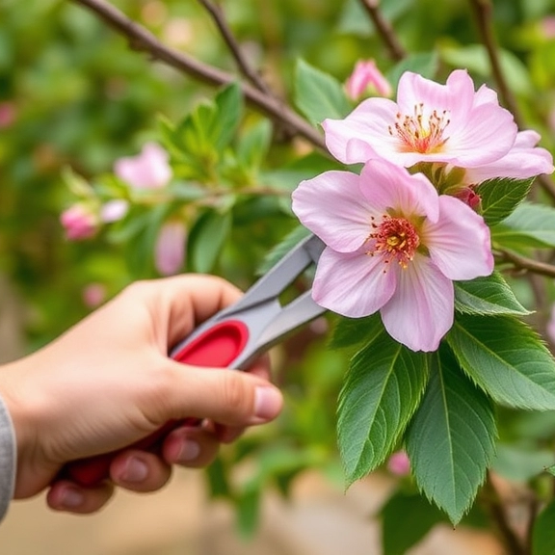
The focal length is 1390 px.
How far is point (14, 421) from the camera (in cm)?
71.9
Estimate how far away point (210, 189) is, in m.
0.843
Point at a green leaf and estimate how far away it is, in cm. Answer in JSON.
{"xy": [452, 438], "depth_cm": 60.0}
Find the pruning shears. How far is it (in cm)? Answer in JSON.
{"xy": [229, 342], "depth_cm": 73.9}
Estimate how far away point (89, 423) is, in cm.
71.4
